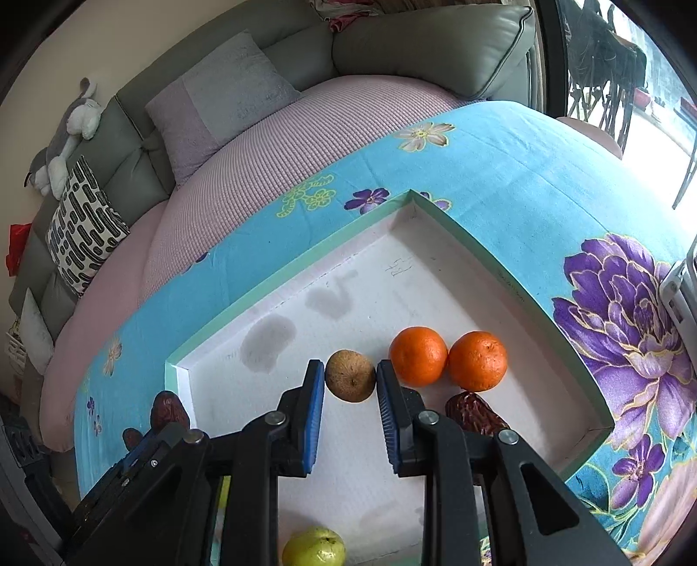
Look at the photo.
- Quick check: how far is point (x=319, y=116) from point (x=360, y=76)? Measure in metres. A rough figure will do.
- 0.26 metres
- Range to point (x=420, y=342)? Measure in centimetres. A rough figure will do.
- 14 centimetres
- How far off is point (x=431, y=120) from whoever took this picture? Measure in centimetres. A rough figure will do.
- 30 centimetres
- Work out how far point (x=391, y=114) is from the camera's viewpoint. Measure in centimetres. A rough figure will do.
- 35 centimetres
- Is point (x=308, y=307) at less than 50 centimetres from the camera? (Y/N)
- Y
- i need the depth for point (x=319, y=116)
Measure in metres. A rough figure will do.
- 0.40 metres
